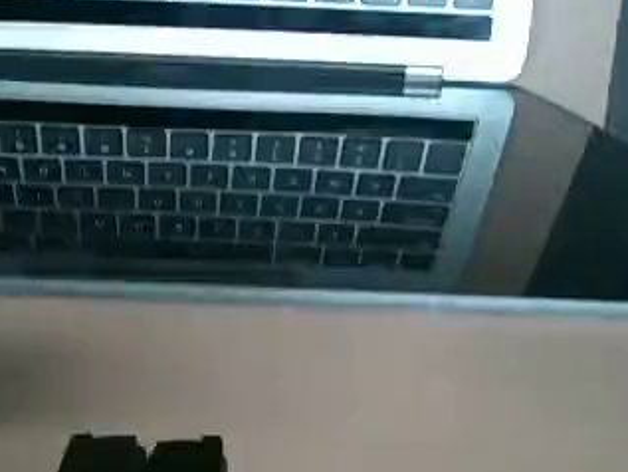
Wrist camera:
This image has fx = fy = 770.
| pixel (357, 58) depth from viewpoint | 12.8 inches. |
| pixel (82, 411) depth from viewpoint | 13.7 inches. |
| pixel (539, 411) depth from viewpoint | 14.9 inches. |
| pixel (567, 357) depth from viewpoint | 14.8 inches. |
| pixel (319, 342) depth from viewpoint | 14.0 inches. |
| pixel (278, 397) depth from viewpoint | 14.1 inches. |
